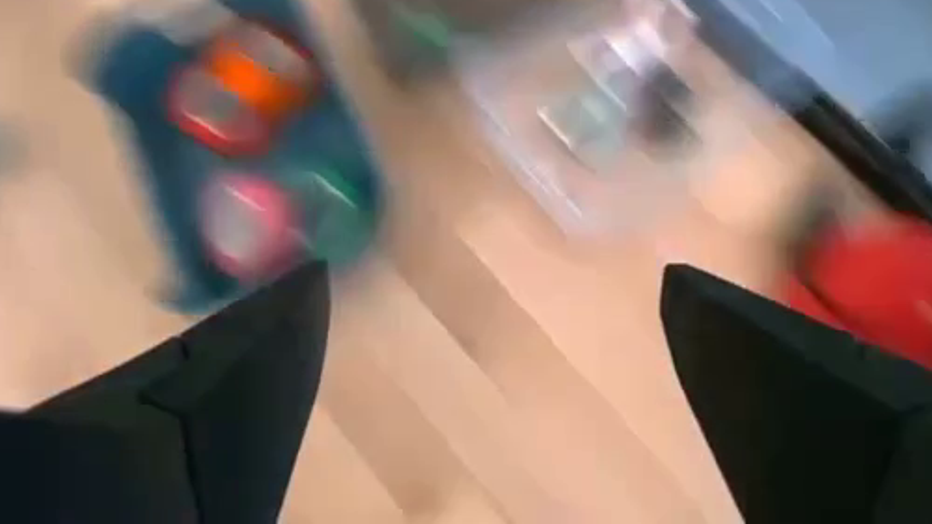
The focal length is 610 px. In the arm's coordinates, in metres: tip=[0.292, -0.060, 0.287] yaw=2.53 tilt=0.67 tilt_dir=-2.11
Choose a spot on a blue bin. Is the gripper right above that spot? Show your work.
Blue bin: pixel (138, 58)
Going straight down, the gripper lands at: (484, 353)
Error right in the picture ≈ -0.228 m
Error up in the picture ≈ 0.186 m
Picture right, in the arm's axes = (cos(yaw), sin(yaw)) = (cos(2.53), sin(2.53)) = (-0.819, 0.574)
Picture up, in the arm's axes = (-sin(yaw), cos(yaw)) = (-0.574, -0.819)
Move = error right × picture right + error up × picture up = -0.228 × (-0.819, 0.574) + 0.186 × (-0.574, -0.819) = (0.080, -0.283) m
Goal = tip + move = (0.292, -0.060) + (0.080, -0.283) = (0.372, -0.343) m
Distance to move = √(0.080² + (-0.283)²) = 0.294 m
Lined up (within 0.02 m)? 0.294 ≥ 0.02, so no
